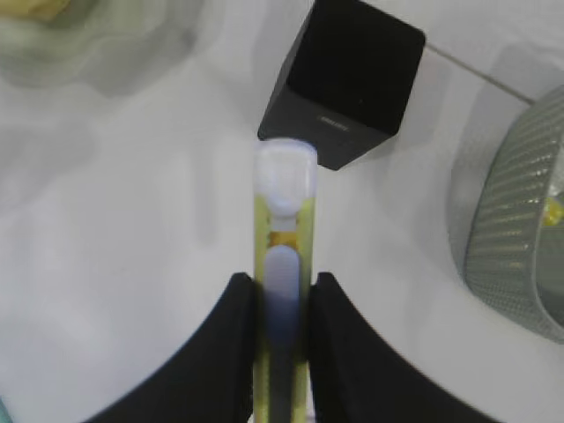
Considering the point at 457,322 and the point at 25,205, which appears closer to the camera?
the point at 25,205

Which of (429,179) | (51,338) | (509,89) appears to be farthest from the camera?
(509,89)

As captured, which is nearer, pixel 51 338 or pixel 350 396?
pixel 350 396

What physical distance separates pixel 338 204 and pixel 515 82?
20.8cm

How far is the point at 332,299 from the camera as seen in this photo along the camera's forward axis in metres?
0.10

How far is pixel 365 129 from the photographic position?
0.26 metres

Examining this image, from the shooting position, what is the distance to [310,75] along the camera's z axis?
0.823 feet

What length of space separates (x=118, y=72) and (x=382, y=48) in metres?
0.20

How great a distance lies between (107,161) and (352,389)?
293 mm

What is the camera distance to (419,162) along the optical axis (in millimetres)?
368

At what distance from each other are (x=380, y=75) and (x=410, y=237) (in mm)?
151

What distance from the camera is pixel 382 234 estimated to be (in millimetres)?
353

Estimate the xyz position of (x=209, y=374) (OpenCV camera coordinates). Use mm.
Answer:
(-12, 30, 72)

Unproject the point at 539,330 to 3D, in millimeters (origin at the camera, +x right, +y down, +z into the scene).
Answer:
(175, 93, 299)

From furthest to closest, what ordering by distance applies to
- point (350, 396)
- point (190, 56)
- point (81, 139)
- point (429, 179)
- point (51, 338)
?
point (429, 179), point (190, 56), point (81, 139), point (51, 338), point (350, 396)

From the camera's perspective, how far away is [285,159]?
0.10 metres

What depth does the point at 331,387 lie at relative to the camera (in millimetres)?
83

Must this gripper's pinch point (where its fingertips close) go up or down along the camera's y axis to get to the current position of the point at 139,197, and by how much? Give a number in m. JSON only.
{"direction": "up", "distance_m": 0.023}

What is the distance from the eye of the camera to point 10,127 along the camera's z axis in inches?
12.16

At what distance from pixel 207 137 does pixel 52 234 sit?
12.9 cm

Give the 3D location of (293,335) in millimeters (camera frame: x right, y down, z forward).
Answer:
(2, 33, 103)

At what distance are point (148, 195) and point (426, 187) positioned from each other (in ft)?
0.74

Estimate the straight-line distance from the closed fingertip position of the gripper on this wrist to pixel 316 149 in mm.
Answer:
206

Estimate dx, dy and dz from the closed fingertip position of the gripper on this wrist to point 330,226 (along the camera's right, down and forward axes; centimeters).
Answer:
(3.8, 0.0, 22.4)

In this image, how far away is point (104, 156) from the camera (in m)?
0.32

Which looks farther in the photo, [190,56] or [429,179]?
[429,179]

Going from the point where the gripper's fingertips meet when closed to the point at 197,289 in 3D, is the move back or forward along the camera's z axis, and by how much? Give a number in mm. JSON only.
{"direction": "forward", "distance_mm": 198}
